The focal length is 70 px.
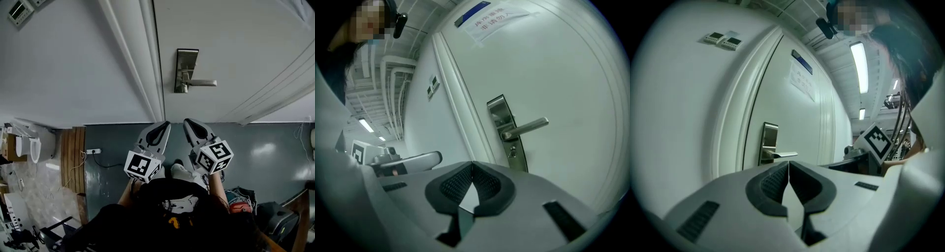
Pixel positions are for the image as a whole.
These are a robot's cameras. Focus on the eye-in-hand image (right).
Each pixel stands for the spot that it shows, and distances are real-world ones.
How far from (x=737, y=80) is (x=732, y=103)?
0.311ft

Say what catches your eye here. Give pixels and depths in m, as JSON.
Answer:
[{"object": "lock plate", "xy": [768, 143], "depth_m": 0.309}]

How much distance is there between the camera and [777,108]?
0.362 m

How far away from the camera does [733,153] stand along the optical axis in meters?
0.215

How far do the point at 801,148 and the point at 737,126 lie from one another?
0.376 metres

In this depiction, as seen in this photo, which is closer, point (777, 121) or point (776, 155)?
point (776, 155)

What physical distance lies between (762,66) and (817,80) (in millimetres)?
659

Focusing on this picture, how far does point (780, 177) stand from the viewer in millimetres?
83

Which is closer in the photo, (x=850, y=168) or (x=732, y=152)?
(x=850, y=168)

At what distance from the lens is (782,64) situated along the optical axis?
0.403 metres

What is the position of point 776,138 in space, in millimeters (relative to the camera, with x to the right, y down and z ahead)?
(-54, 61, 336)

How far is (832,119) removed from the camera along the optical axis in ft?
2.980

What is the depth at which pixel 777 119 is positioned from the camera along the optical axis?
35.7cm

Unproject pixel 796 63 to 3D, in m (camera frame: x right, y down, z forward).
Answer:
(0.068, -0.503, 0.503)

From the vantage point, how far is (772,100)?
34.7 cm

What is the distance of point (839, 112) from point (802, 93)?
1.305 meters

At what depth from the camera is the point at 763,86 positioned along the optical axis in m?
0.318

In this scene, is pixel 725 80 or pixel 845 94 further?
pixel 845 94
